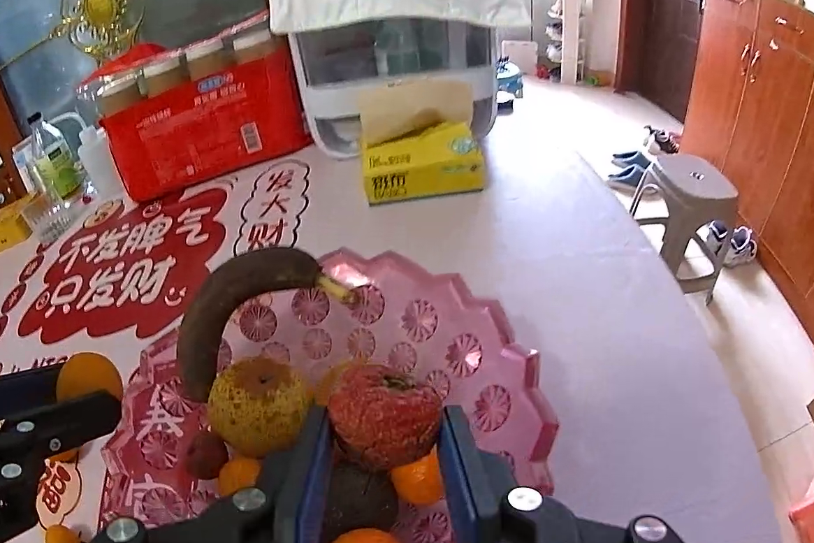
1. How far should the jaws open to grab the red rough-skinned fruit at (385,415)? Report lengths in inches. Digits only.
1.2
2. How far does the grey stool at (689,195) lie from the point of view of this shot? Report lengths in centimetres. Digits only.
94.9
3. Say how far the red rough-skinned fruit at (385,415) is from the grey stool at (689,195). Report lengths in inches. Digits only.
49.2
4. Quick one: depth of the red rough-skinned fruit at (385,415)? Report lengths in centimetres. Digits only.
10.8
